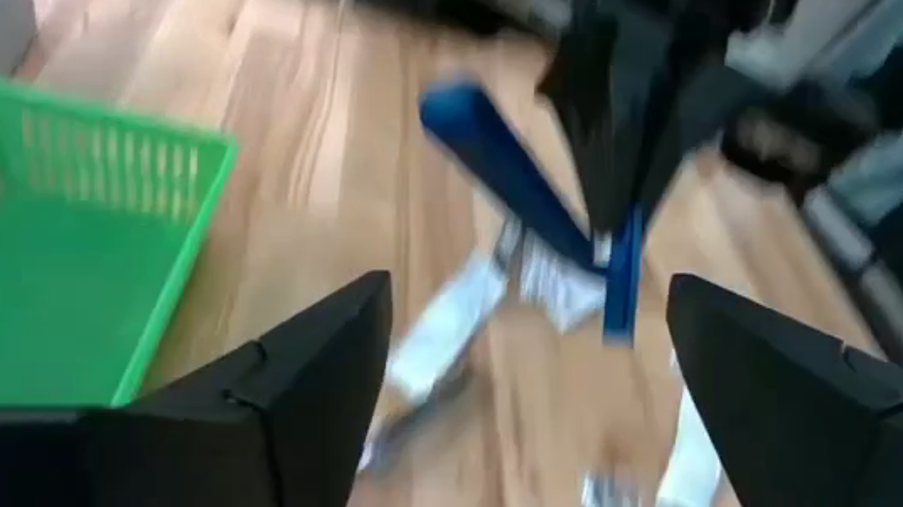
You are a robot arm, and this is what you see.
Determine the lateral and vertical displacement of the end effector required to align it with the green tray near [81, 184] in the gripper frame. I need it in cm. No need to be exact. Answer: left 20, then down 2
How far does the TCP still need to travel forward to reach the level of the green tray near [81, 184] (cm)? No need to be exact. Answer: 15
